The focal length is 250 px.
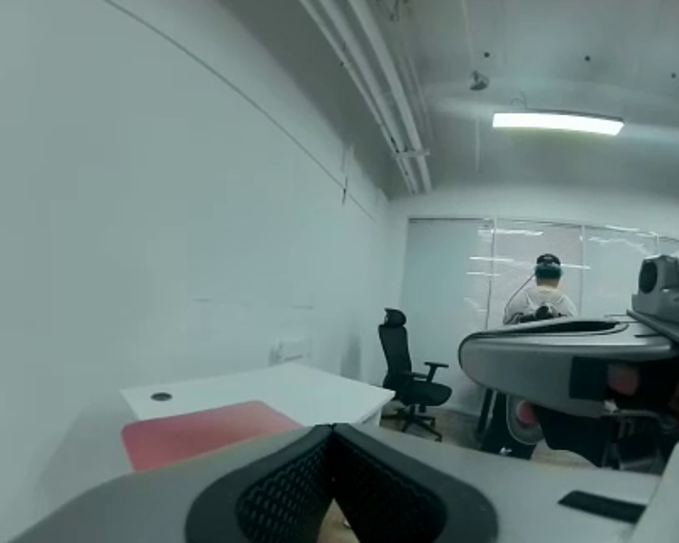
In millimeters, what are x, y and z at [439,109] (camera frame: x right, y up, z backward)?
(1135, 1869, -2629)

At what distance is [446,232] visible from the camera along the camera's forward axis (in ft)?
10.198

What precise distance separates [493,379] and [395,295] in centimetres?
315.8

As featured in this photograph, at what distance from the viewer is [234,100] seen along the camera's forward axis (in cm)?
110.8

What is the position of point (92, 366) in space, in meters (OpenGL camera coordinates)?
(-0.809, -0.287, -0.590)

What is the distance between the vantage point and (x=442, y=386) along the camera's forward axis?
83.89 inches

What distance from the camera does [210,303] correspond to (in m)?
1.053

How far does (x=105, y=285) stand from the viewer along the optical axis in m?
0.655

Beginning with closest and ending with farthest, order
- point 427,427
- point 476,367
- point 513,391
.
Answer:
point 513,391, point 476,367, point 427,427

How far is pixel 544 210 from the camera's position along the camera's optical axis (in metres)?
2.620

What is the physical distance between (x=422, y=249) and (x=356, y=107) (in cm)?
180.9

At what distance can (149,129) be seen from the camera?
2.485ft

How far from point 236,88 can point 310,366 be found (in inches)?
69.79

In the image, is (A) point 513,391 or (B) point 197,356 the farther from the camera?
(B) point 197,356

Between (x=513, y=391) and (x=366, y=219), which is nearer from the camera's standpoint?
(x=513, y=391)

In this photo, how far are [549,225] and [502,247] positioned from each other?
652 millimetres

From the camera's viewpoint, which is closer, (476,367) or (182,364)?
(476,367)

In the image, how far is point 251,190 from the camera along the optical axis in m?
1.259

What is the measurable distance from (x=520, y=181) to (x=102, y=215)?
3.783 meters

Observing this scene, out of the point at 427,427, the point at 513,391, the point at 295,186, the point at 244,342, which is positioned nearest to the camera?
the point at 513,391

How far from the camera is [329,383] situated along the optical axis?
3.453ft

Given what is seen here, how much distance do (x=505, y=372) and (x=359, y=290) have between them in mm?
2496

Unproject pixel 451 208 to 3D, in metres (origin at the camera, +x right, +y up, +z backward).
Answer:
(1.397, 0.805, -3.090)
